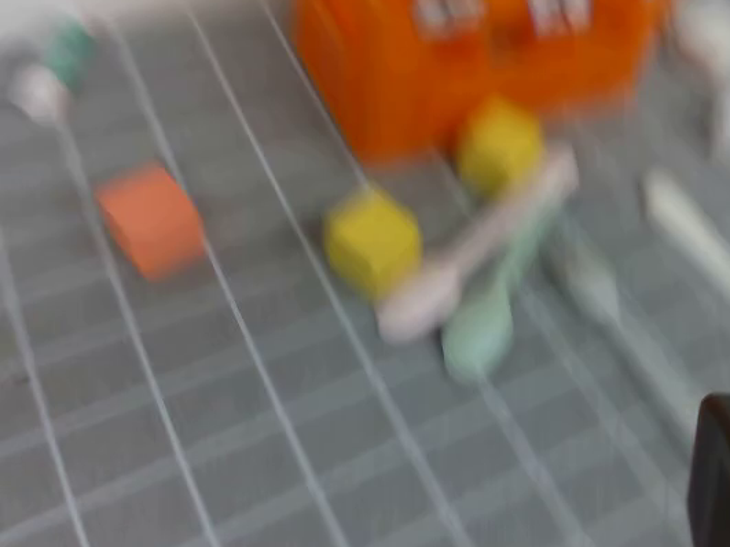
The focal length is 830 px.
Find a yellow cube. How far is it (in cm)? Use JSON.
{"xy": [371, 234], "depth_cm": 41.5}
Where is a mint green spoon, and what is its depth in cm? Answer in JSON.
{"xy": [477, 333], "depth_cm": 42.2}
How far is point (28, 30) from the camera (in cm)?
52.2
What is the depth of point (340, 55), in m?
0.458
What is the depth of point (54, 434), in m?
0.376
